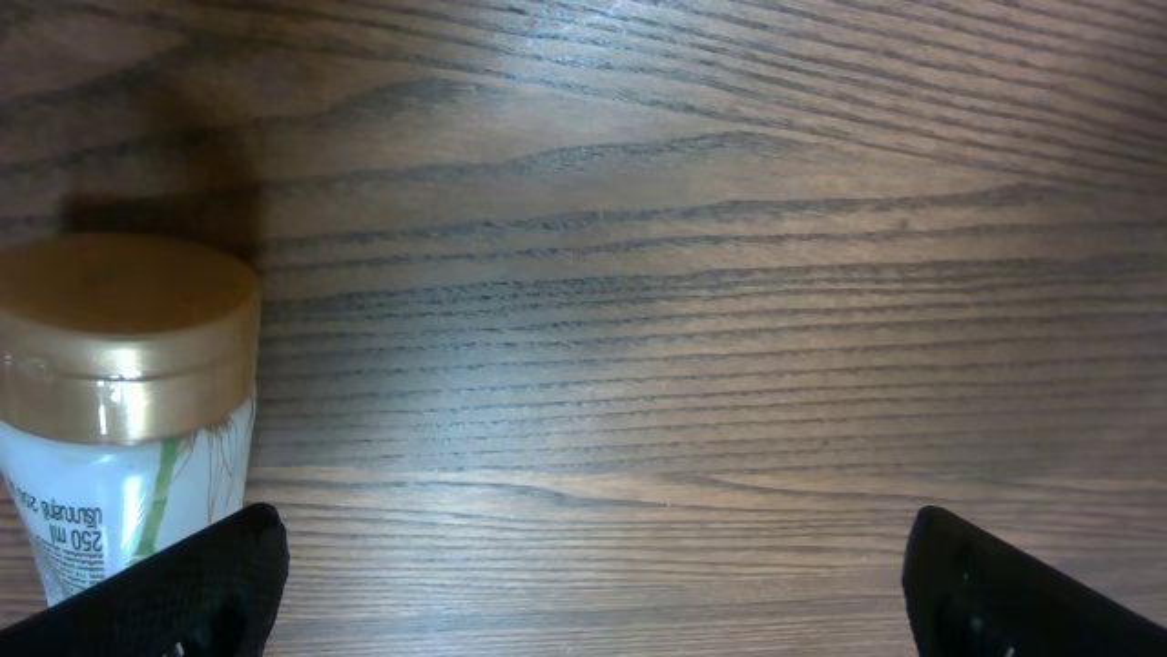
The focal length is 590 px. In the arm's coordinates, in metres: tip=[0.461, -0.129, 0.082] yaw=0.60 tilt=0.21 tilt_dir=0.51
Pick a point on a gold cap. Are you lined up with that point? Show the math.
Gold cap: pixel (128, 307)
Going straight down, the gripper lands at: (521, 308)
Gap right in the image ~ -0.080 m
Gap up in the image ~ 0.025 m
Image right, in the arm's axes = (cos(yaw), sin(yaw)) = (cos(0.60), sin(0.60)) = (0.825, 0.565)
Image up, in the arm's axes = (-sin(yaw), cos(yaw)) = (-0.565, 0.825)
Move = gap right * image right + gap up * image up = -0.080 * (0.825, 0.565) + 0.025 * (-0.565, 0.825) = (-0.080, -0.025) m
Target = tip + move = (0.461, -0.129) + (-0.080, -0.025) = (0.381, -0.154) m
Length of the move = sqrt((-0.080)**2 + (-0.025)**2) = 0.084 m
Lined up (within 0.02 m)? 0.084 >= 0.02, so no
